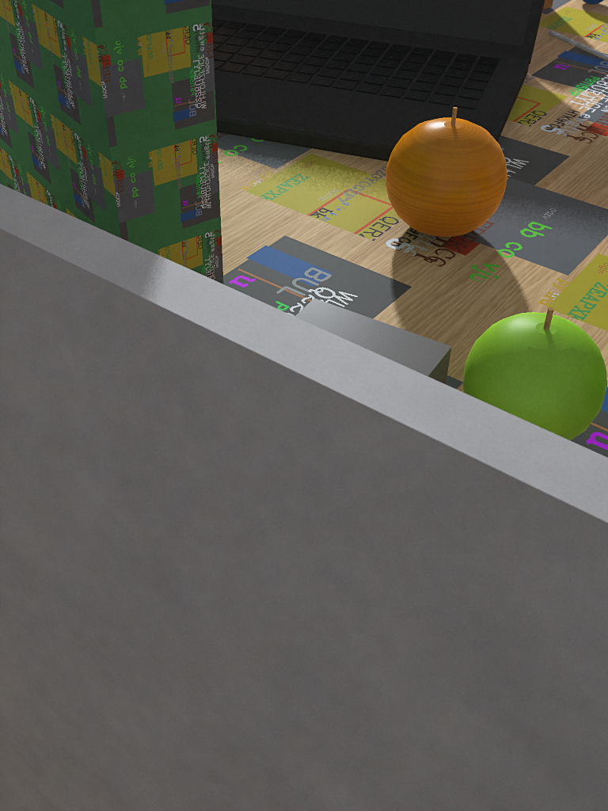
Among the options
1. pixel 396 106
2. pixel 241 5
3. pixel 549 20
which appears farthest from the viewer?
pixel 549 20

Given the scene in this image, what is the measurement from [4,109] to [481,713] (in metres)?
0.395

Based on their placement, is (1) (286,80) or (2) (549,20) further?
(2) (549,20)

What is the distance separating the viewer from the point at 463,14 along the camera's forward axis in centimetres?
76.7

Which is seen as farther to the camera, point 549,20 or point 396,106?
point 549,20

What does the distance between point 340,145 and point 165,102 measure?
0.852 feet

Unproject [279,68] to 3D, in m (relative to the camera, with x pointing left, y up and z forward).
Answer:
(0.020, 0.271, 0.726)

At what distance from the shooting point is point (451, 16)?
76.9 centimetres

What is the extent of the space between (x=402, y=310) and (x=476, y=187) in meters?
0.086

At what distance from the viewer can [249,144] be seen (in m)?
0.649

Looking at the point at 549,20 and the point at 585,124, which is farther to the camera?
the point at 549,20

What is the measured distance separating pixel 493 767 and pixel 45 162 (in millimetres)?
357

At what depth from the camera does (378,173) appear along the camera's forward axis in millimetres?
618

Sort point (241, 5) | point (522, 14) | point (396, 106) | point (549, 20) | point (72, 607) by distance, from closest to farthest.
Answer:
point (72, 607) < point (396, 106) < point (522, 14) < point (241, 5) < point (549, 20)

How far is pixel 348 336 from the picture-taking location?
1.350 feet

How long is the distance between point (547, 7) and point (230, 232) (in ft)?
1.747

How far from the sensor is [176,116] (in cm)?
40.3

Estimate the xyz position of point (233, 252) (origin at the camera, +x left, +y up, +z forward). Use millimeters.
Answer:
(42, 91, 536)

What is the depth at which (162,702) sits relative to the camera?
16.78 inches

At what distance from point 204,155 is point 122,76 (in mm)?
59

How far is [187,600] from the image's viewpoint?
35.2 cm

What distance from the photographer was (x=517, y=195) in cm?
59.9

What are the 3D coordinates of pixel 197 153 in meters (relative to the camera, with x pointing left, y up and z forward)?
(0.050, 0.117, 0.420)
